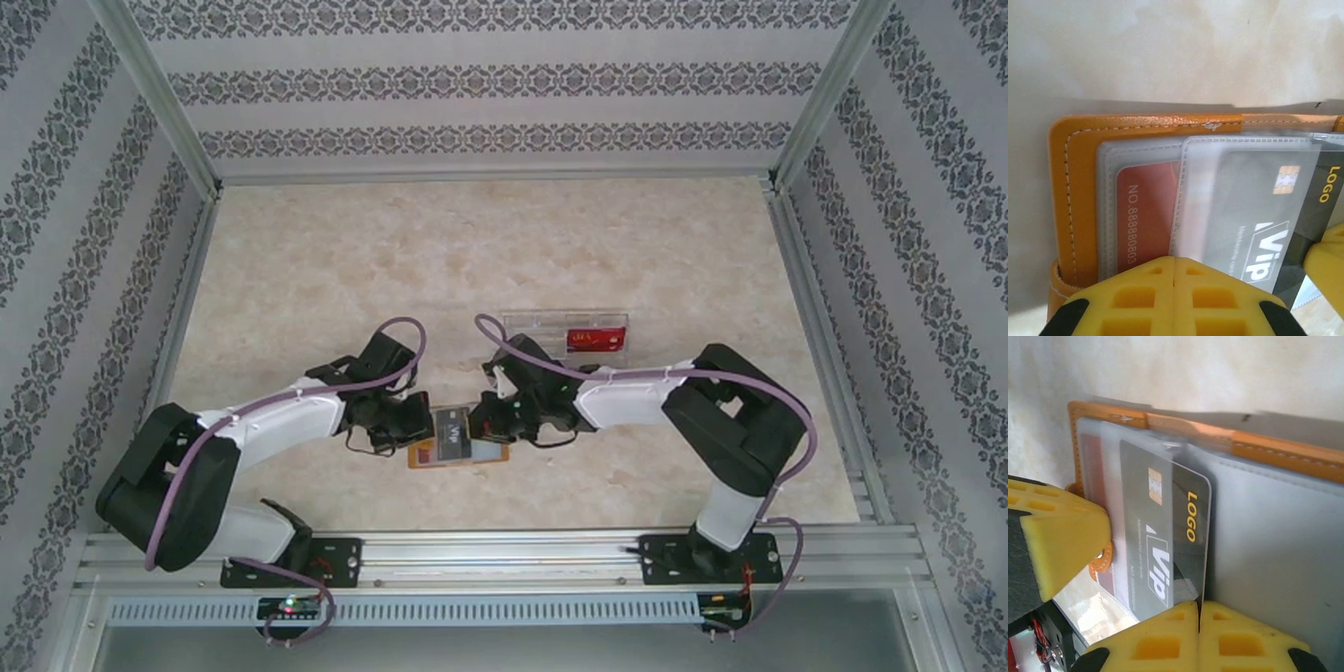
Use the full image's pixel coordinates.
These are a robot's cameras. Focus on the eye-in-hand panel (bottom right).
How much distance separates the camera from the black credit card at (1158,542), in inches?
Maybe 4.0 inches.

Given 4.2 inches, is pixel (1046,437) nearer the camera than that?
no

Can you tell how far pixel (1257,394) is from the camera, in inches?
The camera is 2.9 inches from pixel (1257,394).

